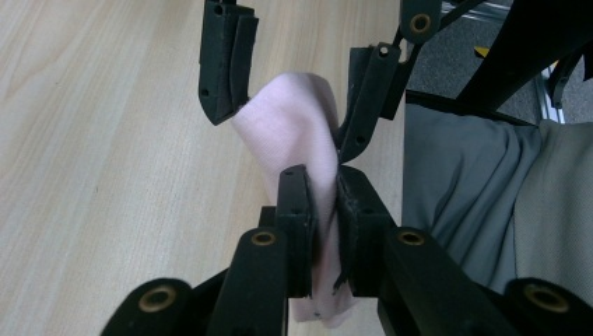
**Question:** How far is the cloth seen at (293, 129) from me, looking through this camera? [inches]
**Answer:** Approximately 3.5 in

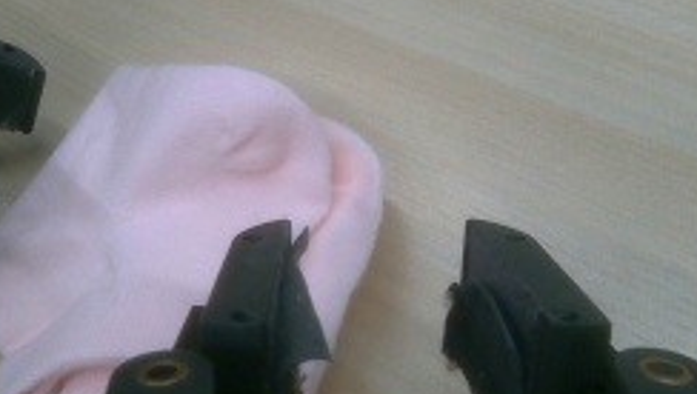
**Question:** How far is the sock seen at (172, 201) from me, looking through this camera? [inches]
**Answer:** Approximately 5.3 in

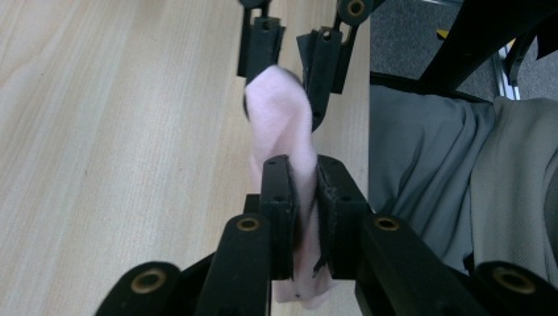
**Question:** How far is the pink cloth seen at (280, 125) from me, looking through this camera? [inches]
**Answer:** Approximately 3.5 in

